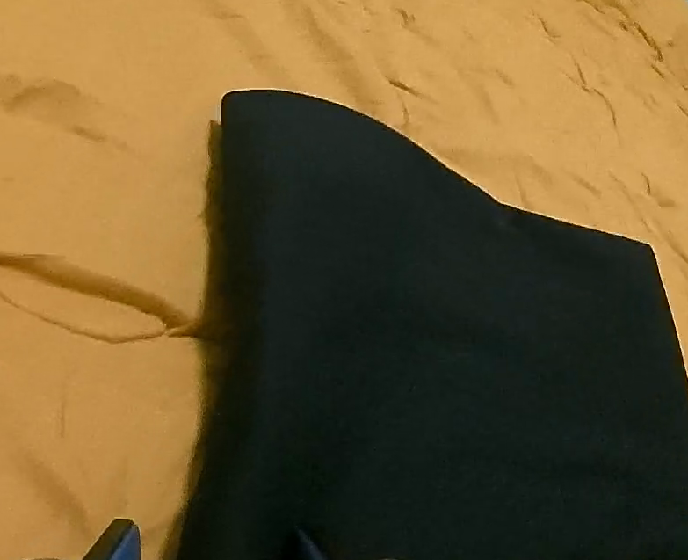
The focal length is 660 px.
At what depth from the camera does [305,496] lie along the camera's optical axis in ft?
0.481

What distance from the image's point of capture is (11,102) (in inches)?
8.75

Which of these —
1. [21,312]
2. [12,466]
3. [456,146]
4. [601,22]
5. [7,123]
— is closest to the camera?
[12,466]

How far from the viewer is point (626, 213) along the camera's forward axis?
49.0cm

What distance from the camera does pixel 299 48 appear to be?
1.179ft

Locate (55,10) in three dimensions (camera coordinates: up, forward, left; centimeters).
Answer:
(13.1, 27.1, 12.6)

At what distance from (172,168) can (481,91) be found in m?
0.296

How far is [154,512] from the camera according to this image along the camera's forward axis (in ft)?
0.489

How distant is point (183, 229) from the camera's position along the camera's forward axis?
22.1cm

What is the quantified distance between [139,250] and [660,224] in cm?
47.3

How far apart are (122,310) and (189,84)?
13.6cm

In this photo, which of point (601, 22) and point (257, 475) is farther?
point (601, 22)

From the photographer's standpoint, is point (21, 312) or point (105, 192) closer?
point (21, 312)

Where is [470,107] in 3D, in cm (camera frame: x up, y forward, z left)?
(11.7, 43.4, -8.8)

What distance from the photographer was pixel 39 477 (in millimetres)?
139

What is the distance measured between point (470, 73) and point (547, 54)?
25.3 cm

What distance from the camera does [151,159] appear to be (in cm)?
23.8

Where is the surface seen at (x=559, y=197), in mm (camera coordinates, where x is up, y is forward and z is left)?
(58, 425, -144)

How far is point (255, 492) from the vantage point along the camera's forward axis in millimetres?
140

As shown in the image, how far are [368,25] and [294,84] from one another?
5.41 inches

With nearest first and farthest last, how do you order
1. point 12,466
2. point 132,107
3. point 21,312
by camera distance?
point 12,466, point 21,312, point 132,107

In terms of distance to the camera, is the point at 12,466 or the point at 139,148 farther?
the point at 139,148

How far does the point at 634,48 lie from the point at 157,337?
1.120 metres
